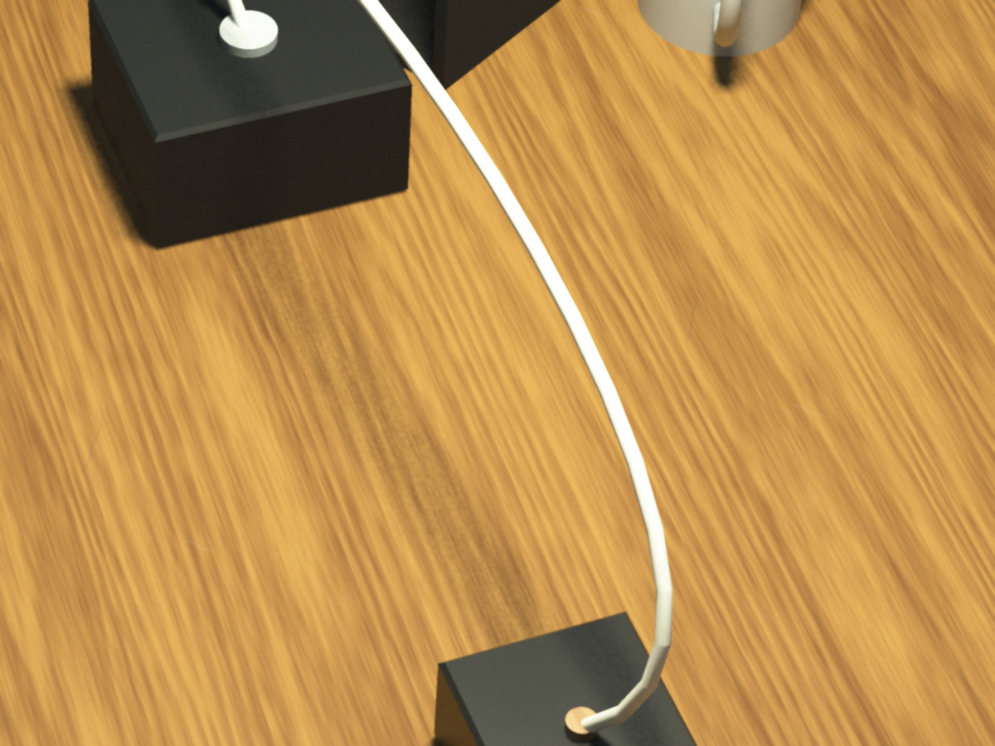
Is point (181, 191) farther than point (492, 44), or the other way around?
point (492, 44)

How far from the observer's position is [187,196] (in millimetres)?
1468

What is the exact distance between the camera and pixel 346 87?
146.5cm

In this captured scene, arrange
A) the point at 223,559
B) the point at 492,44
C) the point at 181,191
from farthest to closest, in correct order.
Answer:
the point at 492,44 → the point at 181,191 → the point at 223,559

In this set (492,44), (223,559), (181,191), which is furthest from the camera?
(492,44)

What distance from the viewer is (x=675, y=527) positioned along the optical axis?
1.391 metres

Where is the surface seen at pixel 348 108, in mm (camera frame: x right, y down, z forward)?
(-63, -112, 1467)

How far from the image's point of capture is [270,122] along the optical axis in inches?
57.30

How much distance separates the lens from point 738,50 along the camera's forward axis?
1.587 m

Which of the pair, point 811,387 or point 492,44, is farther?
point 492,44

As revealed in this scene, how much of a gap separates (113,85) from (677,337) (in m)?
0.266

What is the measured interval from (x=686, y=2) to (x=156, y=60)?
0.835 ft

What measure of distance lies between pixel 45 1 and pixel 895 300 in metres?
0.417

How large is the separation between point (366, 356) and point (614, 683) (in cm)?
23.2

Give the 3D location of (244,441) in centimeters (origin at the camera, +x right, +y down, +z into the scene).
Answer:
(-10.3, 2.8, 141.2)

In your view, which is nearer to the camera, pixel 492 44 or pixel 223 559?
pixel 223 559

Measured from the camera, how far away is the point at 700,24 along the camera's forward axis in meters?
1.577

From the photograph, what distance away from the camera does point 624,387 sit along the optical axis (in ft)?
4.733

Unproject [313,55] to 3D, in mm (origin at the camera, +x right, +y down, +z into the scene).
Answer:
(-78, -136, 1478)

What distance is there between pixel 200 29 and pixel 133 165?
65mm

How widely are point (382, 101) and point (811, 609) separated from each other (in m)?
0.291

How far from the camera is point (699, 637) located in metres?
1.353

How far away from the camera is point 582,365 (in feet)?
4.758
